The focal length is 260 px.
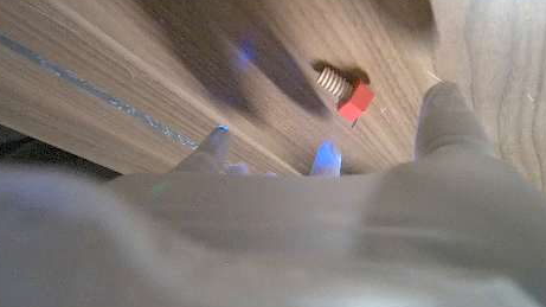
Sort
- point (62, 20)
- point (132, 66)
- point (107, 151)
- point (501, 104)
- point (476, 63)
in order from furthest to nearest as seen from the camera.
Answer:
point (107, 151) → point (132, 66) → point (62, 20) → point (501, 104) → point (476, 63)

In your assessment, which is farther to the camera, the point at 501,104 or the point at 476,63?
the point at 501,104

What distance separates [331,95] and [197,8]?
3.86 inches

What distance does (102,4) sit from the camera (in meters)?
0.160

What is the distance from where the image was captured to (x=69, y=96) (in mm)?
272

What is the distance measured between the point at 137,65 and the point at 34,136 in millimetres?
324

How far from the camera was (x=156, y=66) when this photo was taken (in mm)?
201

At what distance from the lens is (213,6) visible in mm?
144

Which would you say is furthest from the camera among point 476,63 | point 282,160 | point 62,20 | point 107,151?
point 107,151

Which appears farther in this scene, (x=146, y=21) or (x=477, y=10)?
(x=146, y=21)

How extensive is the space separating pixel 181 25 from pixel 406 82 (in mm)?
142

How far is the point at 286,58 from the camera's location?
165mm

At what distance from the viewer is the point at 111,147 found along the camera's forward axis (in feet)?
1.252

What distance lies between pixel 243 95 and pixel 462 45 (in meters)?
0.145

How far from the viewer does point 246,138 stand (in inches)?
10.74

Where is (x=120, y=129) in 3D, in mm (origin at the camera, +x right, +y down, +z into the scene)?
(-178, -26, 322)

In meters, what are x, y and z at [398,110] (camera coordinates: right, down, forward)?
(0.091, -0.028, 0.184)

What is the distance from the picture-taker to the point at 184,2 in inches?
5.76

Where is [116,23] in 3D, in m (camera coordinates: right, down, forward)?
(-0.097, -0.076, 0.171)

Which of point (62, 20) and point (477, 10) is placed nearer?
point (477, 10)

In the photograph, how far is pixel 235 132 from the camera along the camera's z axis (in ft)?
0.875

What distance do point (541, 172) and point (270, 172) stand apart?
0.881ft
